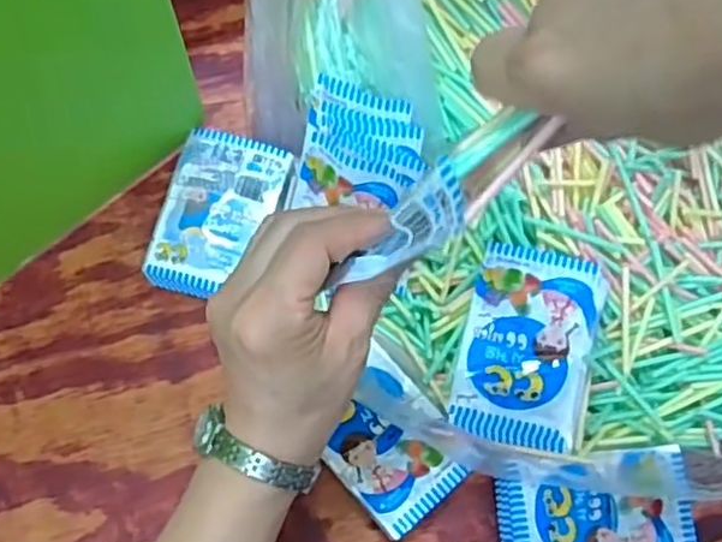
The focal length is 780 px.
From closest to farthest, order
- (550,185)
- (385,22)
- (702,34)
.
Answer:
(702,34), (385,22), (550,185)

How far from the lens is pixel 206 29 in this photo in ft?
1.870

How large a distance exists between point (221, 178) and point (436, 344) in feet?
0.574

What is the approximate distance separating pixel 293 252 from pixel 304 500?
0.227 meters

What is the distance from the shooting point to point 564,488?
444 millimetres

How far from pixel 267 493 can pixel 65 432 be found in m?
0.207

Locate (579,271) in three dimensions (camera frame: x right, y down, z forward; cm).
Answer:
(12.7, 0.1, 46.0)

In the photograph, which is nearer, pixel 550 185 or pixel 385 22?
pixel 385 22

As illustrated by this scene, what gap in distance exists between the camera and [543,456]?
1.472ft

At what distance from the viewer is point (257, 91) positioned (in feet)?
1.663

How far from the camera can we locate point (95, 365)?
1.606ft

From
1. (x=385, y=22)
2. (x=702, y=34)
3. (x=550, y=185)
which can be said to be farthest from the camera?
(x=550, y=185)

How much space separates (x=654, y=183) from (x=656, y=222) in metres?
0.024

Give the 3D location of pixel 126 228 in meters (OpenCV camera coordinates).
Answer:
(-0.159, -0.028, 0.519)

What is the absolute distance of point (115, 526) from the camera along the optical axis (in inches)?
18.27

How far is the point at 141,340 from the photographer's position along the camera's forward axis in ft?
1.626

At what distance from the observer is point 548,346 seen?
1.508ft

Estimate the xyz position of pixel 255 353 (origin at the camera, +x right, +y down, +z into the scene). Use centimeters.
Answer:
(-4.2, 3.3, 30.2)

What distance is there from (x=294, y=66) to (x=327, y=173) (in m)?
0.085

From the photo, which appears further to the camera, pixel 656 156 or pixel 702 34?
pixel 656 156

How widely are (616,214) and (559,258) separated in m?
0.047

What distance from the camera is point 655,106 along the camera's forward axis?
0.201 m
